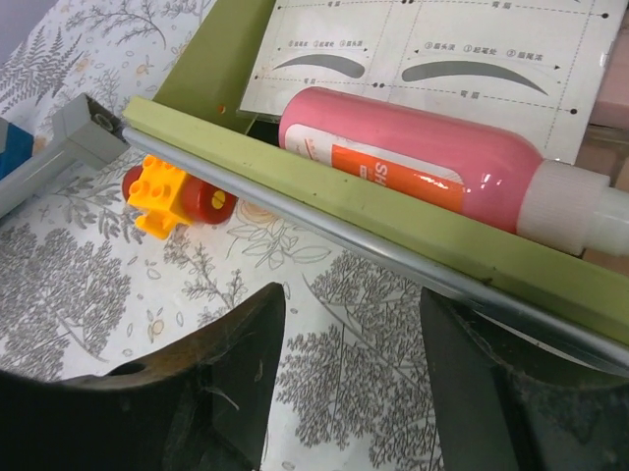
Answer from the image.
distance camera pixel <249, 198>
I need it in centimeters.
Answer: 15.2
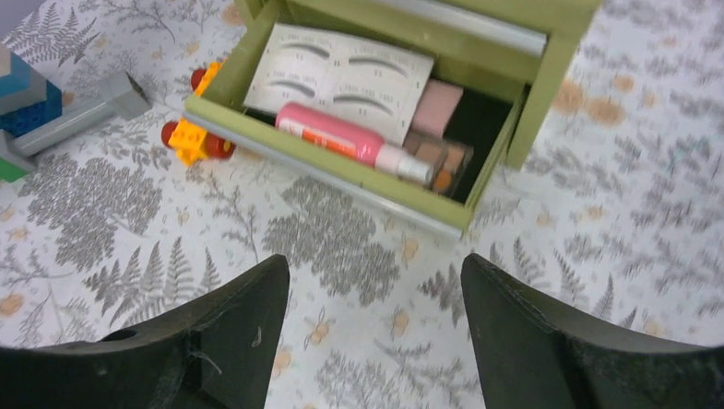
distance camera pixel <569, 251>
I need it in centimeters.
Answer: 30.2
